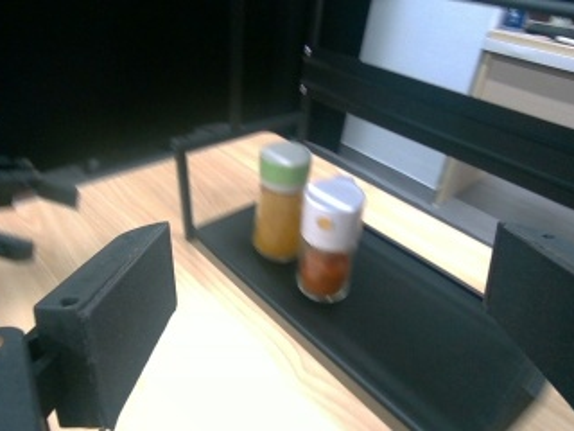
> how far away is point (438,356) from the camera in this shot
386 millimetres
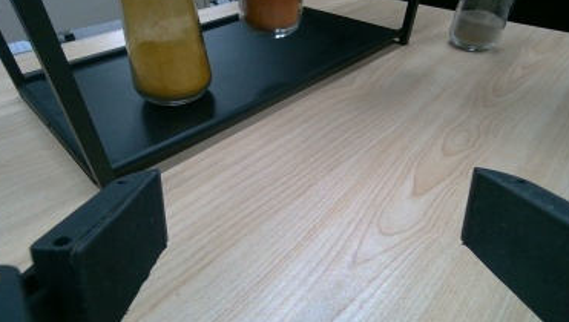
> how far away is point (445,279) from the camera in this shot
179 millimetres
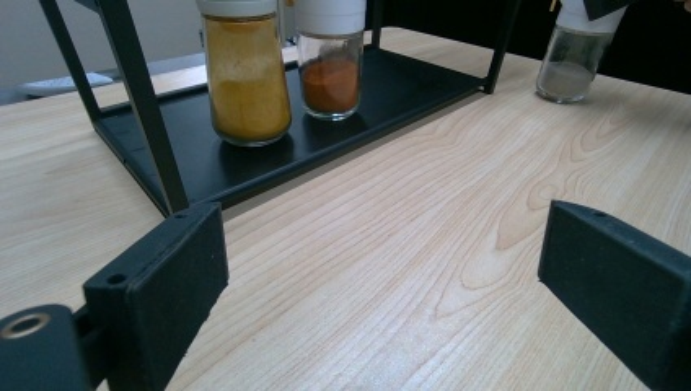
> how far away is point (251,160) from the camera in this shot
300 millimetres
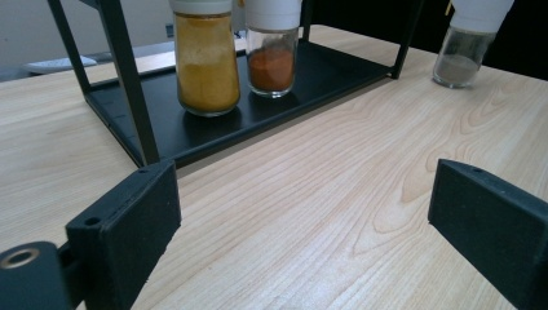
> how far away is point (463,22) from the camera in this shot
390 millimetres
